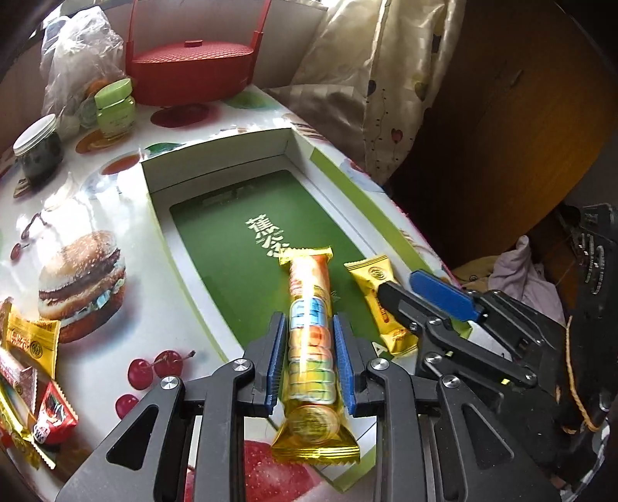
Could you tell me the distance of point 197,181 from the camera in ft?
0.596

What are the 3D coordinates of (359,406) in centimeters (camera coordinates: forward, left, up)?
(6.4, -1.7, -4.7)

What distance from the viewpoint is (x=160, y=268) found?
14.0 cm

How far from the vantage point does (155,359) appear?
111 millimetres

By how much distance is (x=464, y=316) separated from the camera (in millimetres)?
127

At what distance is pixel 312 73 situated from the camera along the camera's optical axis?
0.496 m

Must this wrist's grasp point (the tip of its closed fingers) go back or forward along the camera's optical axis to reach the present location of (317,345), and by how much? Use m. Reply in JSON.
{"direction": "back", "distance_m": 0.021}

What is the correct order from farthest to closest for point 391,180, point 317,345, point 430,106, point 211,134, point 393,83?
point 391,180 > point 430,106 > point 393,83 > point 211,134 > point 317,345

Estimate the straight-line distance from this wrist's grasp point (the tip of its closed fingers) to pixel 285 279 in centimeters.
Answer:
4.0

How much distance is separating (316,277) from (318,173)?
0.373ft

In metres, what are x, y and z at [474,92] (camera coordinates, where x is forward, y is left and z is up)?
(0.447, -0.509, 0.506)

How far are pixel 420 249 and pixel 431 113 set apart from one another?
1.967 ft

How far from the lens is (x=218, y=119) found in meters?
0.250

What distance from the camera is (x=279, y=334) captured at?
100 millimetres

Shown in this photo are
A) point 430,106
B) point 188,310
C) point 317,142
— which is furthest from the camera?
point 430,106

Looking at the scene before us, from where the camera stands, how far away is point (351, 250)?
0.192 m

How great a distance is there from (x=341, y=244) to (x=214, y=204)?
108 mm

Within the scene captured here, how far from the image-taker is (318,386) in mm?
94

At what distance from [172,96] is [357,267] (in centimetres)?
33.4

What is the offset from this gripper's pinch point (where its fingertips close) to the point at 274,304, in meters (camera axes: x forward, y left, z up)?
(0.020, 0.021, 0.005)

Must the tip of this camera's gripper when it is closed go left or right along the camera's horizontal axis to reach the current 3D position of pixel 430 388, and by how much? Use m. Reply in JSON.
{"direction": "right", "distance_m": 0.044}

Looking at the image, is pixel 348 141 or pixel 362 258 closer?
pixel 362 258

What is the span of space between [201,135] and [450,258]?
3.172ft

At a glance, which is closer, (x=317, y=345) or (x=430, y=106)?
(x=317, y=345)

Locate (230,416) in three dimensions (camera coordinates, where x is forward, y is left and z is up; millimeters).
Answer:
(53, 21, -43)

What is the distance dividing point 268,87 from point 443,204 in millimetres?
720

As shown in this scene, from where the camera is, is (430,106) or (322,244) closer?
(322,244)
